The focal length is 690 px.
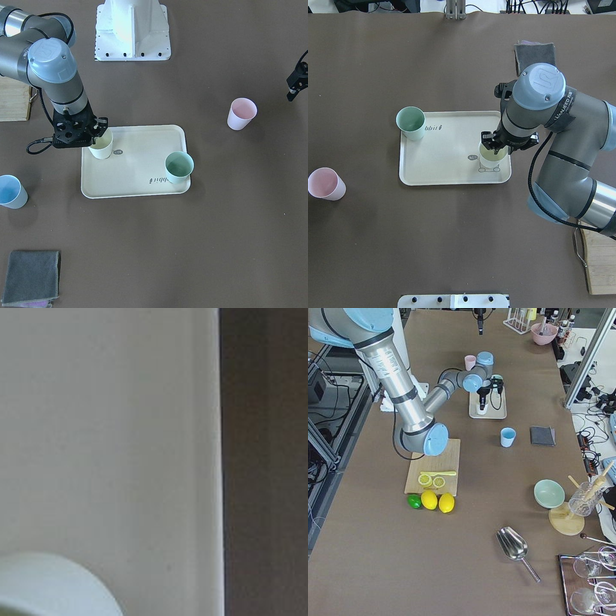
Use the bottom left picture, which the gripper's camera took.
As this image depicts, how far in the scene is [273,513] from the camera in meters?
0.219

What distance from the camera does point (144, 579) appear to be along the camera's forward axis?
8.56 inches

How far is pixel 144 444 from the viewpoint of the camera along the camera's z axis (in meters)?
0.213

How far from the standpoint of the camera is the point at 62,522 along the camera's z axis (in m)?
0.215

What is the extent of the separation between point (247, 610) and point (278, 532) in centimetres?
2.5

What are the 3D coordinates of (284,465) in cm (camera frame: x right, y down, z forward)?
(3.9, 0.1, 21.8)

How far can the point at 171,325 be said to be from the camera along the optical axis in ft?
0.688

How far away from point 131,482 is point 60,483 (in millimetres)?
22

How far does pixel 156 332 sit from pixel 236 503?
5.8 centimetres

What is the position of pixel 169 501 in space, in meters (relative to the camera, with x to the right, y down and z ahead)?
(0.005, 0.012, 0.215)

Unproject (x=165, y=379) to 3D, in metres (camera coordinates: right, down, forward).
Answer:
(0.003, -0.025, 0.212)

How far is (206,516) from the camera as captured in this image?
0.703 feet

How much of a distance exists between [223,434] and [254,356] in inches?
1.01

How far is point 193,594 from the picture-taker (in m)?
0.217

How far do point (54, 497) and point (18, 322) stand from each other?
0.055 meters

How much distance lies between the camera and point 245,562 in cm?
22.0

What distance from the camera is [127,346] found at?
210mm
